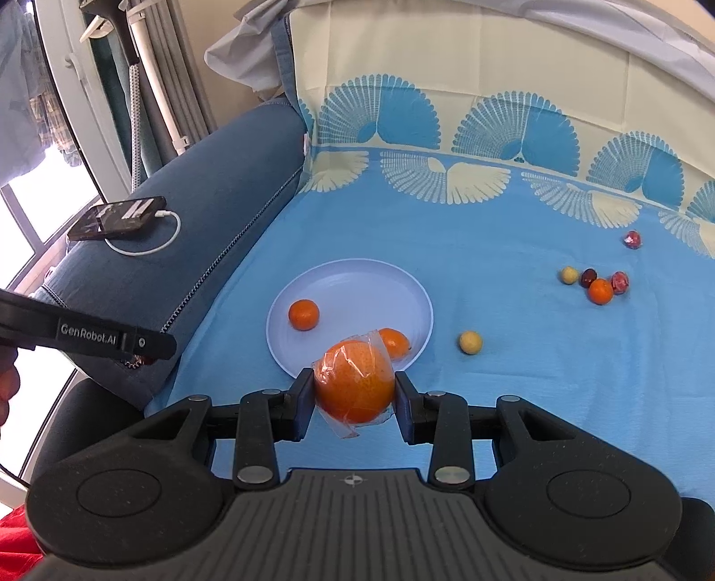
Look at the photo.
In this image, would the pale yellow round fruit near (470,342) be right or left of the pale blue plate near (358,282)? Return JSON.
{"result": "right"}
Seen in the photo, is the pale yellow round fruit near (470,342) positioned left or right of the bare tangerine? Return JSON.
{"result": "right"}
What horizontal direction, left or right, takes the plastic-wrapped orange near (354,381) to the pale yellow round fruit near (470,342) in this picture? Return JSON.
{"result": "right"}
With the camera as the reference point, is the pale blue plate near (358,282) farther or closer than the plastic-wrapped orange near (354,381)? Return JSON.
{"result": "farther"}
Quick one: the bare tangerine narrower than 0.02 m? Return JSON.
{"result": false}
